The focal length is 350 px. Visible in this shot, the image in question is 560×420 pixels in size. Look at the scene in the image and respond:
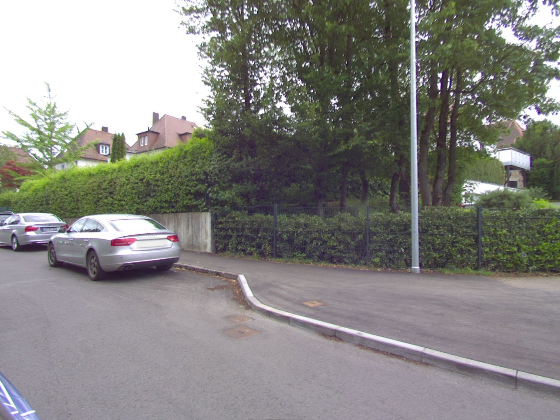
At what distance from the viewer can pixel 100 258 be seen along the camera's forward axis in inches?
279

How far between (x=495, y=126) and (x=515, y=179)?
3264 centimetres

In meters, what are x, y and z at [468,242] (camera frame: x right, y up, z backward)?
(4.29, -0.72, -8.03)

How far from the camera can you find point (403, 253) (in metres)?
8.41

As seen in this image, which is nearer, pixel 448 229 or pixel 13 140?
pixel 448 229

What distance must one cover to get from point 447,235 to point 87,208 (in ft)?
51.5

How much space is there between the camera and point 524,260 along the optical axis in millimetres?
8098

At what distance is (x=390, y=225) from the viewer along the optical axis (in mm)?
8590

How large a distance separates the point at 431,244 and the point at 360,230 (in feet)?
5.52

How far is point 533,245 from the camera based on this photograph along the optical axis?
8238 millimetres

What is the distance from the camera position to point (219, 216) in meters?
10.8

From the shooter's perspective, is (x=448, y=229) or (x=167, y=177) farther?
(x=167, y=177)

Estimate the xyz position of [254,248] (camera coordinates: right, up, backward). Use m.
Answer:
(-0.76, -1.10, -10.33)

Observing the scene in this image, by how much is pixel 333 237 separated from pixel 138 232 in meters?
4.79

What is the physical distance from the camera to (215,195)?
10.7m

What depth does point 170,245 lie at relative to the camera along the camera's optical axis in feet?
25.6

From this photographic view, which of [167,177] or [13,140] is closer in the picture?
[167,177]

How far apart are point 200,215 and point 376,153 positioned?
608 centimetres

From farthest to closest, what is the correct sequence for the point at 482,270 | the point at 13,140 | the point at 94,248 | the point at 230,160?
the point at 13,140
the point at 230,160
the point at 482,270
the point at 94,248

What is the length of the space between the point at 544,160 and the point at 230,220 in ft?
106

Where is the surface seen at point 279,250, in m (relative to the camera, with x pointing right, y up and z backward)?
(-0.01, -1.09, -9.56)

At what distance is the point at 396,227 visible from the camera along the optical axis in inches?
331

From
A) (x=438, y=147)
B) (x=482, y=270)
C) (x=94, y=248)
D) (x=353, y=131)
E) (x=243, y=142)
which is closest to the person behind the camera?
(x=94, y=248)
